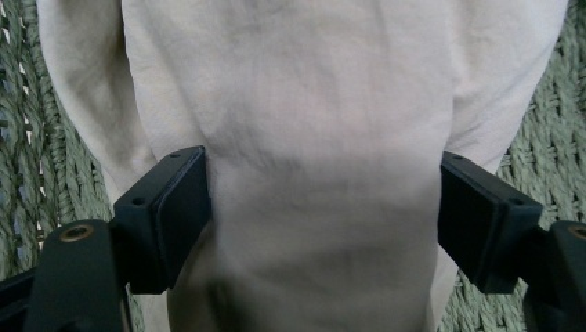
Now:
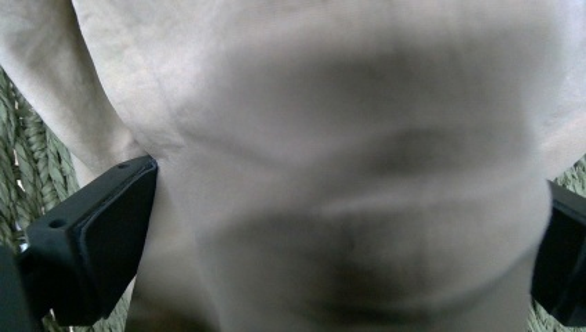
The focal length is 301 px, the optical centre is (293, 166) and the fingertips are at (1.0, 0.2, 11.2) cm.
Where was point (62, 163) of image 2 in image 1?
[79, 174]
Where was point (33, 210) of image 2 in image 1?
[51, 213]
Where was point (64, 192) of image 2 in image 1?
[77, 199]
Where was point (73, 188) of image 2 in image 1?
[86, 195]
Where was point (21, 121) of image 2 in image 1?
[46, 137]
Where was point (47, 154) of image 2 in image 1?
[66, 165]
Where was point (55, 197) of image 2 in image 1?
[69, 202]
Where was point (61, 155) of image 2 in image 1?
[78, 167]
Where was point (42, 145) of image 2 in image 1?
[61, 158]
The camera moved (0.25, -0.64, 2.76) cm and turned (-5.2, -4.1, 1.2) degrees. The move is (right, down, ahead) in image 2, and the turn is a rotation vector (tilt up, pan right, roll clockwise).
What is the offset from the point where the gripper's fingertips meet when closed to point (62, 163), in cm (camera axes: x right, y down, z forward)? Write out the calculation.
In image 1: (79, 174)
Lens distortion: small
With the camera's turn undone = (79, 174) rotated by (5.2, 4.1, -1.2) degrees = (110, 151)
Disparity in x = 110 - 62 = 48 px
Pixels from centre = 110 - 293 = -183 px
Depth = (focal length × move right - pixels from centre × move ahead) / disparity = (301 × 0.25 - (-183) × 2.76) / 48 = (75.25 - (-505.08)) / 48 = 580.33 / 48 = 12.1 cm
Right of the camera = (x - centre x) × depth / focal length = (62 - 293) × 12.1 / 301 = -9.3 cm
Down from the camera = (y - centre y) × depth / focal length = (163 - 166) × 12.1 / 301 = -0.1 cm
From the fingertips = (right, down, depth) - fingertips = (-9.3, -0.1, 12.1) - (1.0, 0.2, 11.2) = (-10.3, -0.3, 0.9) cm
Between the fingers? no
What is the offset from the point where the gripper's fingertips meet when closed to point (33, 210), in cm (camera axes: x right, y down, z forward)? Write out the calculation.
In image 1: (51, 213)
Lens distortion: small
With the camera's turn undone = (51, 213) rotated by (5.2, 4.1, -1.2) degrees = (87, 188)
Disparity in x = 87 - 33 = 54 px
Pixels from centre = 87 - 293 = -206 px
Depth = (focal length × move right - pixels from centre × move ahead) / disparity = (301 × 0.25 - (-206) × 2.76) / 54 = (75.25 - (-568.56)) / 54 = 643.81 / 54 = 11.9 cm
Right of the camera = (x - centre x) × depth / focal length = (33 - 293) × 11.9 / 301 = -10.3 cm
Down from the camera = (y - centre y) × depth / focal length = (210 - 166) × 11.9 / 301 = 1.7 cm
From the fingertips = (right, down, depth) - fingertips = (-10.3, 1.7, 11.9) - (1.0, 0.2, 11.2) = (-11.3, 1.5, 0.7) cm
Between the fingers? no
